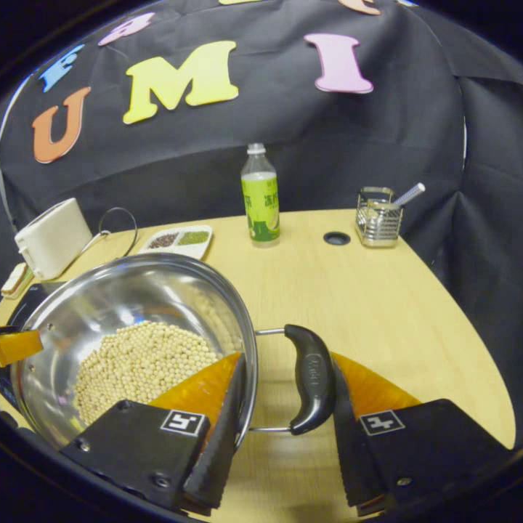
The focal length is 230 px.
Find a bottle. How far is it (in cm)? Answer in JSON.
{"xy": [258, 173], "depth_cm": 36.4}
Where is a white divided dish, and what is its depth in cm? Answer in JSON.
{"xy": [194, 249], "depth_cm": 43.9}
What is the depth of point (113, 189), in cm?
58.3
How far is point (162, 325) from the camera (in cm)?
23.2
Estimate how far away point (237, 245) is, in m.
0.46
